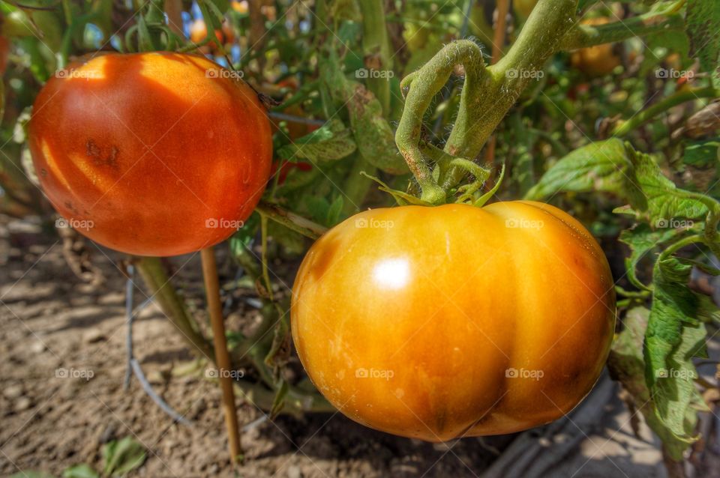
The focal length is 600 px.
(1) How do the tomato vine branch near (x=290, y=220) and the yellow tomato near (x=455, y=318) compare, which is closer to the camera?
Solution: The yellow tomato
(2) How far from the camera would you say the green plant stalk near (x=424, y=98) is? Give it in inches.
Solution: About 7.1 in
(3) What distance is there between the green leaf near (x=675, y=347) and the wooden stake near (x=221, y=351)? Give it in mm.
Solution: About 208 mm
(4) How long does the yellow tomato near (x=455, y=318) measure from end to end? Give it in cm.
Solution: About 9.5 cm
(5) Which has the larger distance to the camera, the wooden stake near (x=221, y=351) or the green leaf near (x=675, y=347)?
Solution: The wooden stake
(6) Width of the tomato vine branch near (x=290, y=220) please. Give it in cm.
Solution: About 0.6 cm
